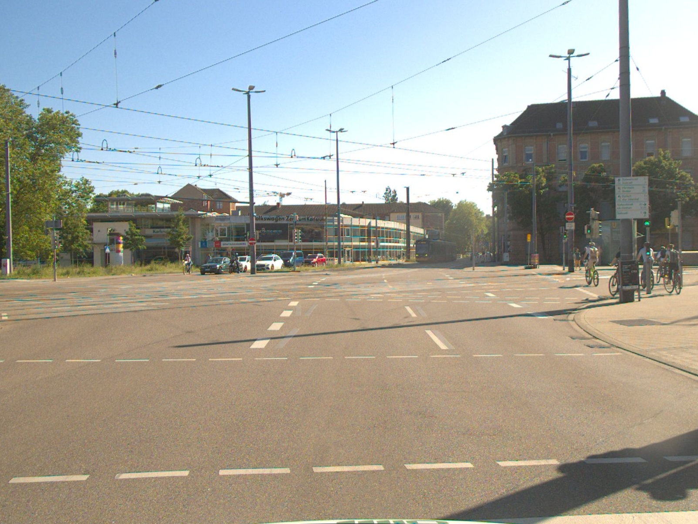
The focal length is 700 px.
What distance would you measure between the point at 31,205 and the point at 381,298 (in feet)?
209

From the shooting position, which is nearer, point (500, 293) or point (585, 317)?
point (585, 317)

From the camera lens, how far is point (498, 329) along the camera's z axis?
50.2 ft

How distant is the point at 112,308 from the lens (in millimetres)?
20402

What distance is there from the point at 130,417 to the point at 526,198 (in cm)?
7489

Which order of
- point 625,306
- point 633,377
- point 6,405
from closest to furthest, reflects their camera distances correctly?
point 6,405 → point 633,377 → point 625,306

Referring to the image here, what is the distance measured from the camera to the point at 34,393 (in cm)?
811

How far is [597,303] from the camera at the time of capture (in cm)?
2144

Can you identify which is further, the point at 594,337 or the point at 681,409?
the point at 594,337

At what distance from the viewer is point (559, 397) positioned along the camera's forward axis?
7936mm

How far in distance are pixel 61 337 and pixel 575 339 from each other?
32.6 ft

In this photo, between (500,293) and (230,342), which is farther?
(500,293)

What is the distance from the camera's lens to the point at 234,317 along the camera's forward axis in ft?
57.8

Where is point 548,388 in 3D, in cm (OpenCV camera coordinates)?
(239, 144, 843)

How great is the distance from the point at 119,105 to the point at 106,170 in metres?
13.8

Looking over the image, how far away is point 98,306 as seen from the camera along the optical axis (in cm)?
2148

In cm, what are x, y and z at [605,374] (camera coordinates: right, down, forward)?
(350, 145, 958)

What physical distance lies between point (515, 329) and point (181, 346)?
701cm

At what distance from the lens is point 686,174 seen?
77087 millimetres

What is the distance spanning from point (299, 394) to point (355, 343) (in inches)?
192

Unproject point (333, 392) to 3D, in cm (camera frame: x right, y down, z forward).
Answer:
(-18, 143, 813)

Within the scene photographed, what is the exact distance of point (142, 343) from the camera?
12.9m

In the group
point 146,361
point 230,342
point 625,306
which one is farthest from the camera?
point 625,306
